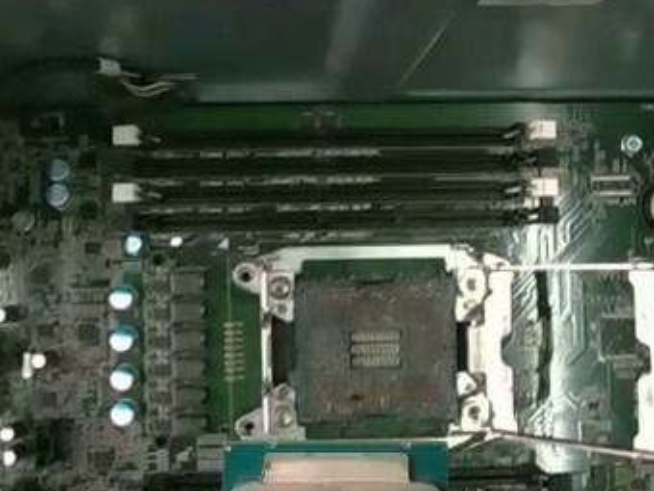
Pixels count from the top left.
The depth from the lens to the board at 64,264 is 277 mm.
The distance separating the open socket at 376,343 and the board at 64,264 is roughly 118 mm.
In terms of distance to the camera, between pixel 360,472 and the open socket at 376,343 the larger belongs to the open socket at 376,343.
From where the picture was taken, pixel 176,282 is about 273 mm away.
